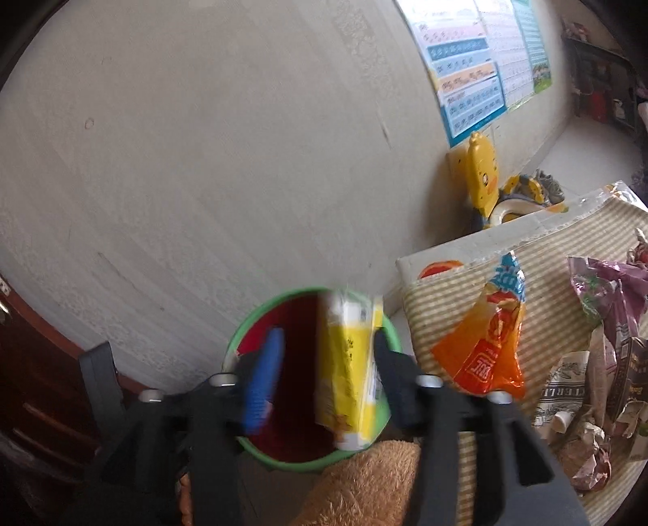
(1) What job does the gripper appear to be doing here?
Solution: It seems to be dropping used packets into a bin.
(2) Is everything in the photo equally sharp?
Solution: No, the gripper and the yellow item near it are blurred, while the wall and table area look clearer.
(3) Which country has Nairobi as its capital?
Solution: Nairobi is the capital of Kenya.
(4) From where this photo was taken, how far away is the spot at pixel x=416, y=311? (in mm)
Solution: About 280 mm.
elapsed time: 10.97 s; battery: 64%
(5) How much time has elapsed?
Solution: 10.97 s
(6) Does the camera see the spot at pixel x=150, y=146 from a shorter distance than the orange wrapper at x=486, y=347?
Solution: No.
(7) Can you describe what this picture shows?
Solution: A wide-angle view shows a dark gripper above a green-rimmed bin, beside a checked cloth with crumpled wrappers on it, with charts on a pale wall.
(8) Not the pixel distance, the real one: how far is the spot at pixel x=416, y=311 from the orange wrapper at x=486, y=347? (in mm)
Solution: About 105 mm.
